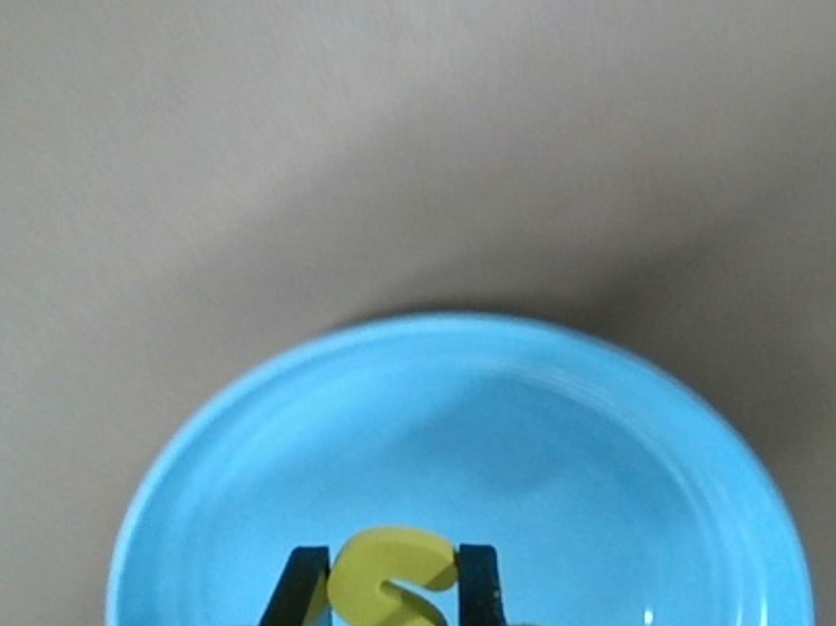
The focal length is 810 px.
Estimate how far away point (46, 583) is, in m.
0.249
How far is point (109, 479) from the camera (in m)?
0.241
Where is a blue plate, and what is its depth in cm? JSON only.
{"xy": [520, 435], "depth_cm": 22.7}
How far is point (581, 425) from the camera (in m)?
0.224
